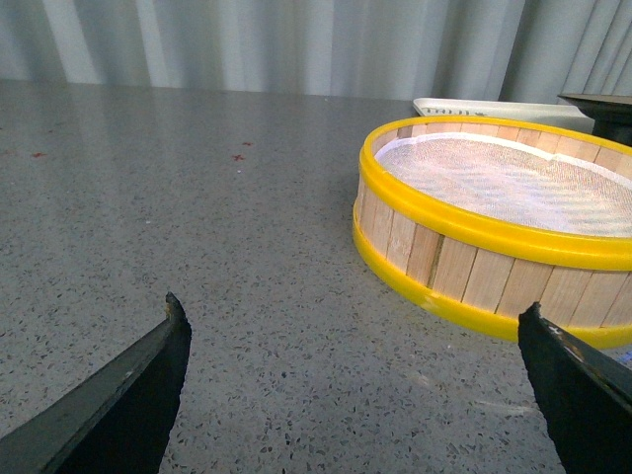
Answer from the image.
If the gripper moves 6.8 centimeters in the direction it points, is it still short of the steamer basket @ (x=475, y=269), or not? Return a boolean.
true

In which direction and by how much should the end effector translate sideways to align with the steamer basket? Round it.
right by 7 centimeters

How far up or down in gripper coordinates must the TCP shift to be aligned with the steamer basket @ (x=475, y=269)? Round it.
down by 4 centimeters

